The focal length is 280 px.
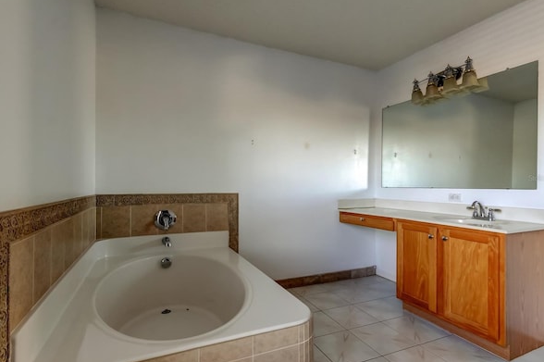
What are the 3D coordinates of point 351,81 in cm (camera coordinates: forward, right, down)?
(323, 92, -117)

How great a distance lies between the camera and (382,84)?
332 cm

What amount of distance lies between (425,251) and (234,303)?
1.51m

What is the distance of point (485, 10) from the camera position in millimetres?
2192

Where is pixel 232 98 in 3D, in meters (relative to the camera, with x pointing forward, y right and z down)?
(2.60, -0.38, -0.78)

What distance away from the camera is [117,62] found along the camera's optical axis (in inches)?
86.2

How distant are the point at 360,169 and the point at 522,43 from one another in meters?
1.69

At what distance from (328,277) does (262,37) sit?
2565 millimetres

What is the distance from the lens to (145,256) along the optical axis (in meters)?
2.13

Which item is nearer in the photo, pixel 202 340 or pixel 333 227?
pixel 202 340

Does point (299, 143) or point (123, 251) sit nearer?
point (123, 251)

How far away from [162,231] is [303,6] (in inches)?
85.0

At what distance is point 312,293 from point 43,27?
272 cm

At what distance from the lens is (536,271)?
1.88m

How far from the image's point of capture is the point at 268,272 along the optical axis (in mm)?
2767

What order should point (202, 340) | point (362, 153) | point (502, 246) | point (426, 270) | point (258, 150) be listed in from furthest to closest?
point (362, 153)
point (258, 150)
point (426, 270)
point (502, 246)
point (202, 340)

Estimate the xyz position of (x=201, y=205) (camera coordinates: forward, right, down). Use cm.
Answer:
(246, -64, 22)

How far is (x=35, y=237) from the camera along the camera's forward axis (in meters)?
0.97

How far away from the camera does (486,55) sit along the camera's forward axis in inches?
91.3

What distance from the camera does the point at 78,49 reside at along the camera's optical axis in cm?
158

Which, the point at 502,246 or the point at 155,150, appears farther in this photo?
the point at 155,150

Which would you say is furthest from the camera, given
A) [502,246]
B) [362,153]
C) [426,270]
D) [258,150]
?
[362,153]

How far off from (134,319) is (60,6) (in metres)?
1.92
